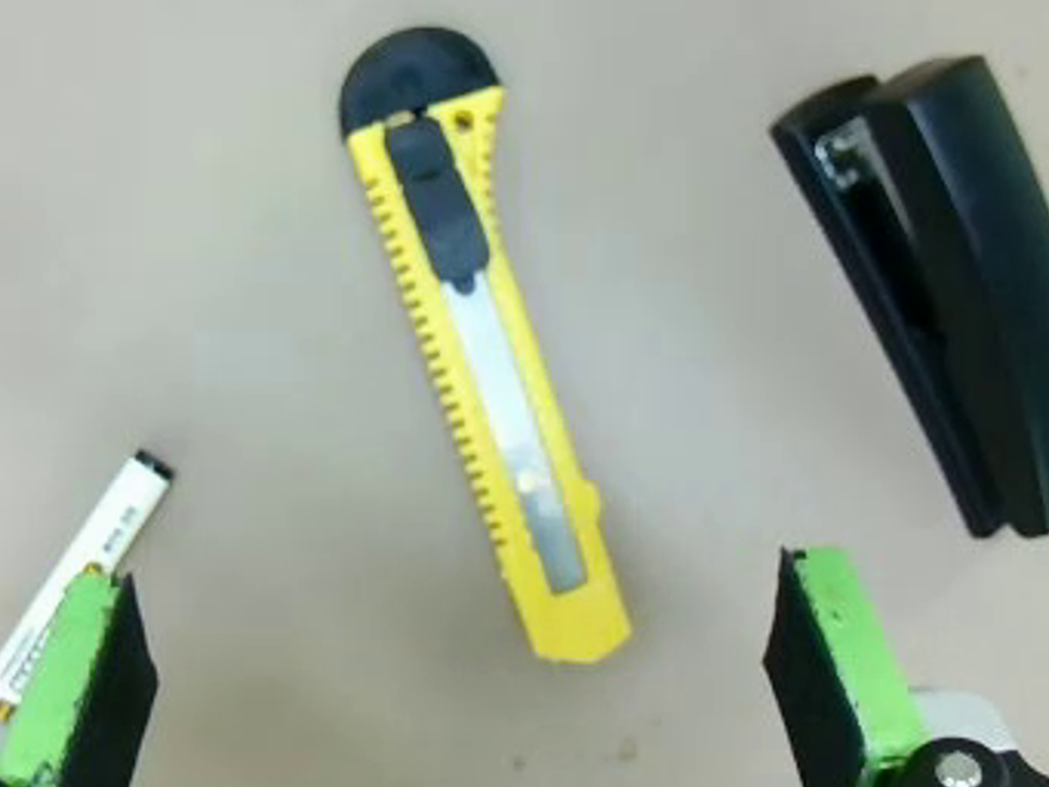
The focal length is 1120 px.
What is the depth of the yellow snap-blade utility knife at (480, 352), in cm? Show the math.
Real span ≈ 14.5 cm
Edges: (403, 30), (554, 661)
Span in pixels = √((554 - 403)² + (661 - 30)²) = 649 px
Distance from the camera = focal length × real span / span in pixels = 1120 × 14.5 / 649 = 25.0 cm
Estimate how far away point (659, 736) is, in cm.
24.6
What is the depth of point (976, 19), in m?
0.28
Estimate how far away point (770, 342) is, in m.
0.26
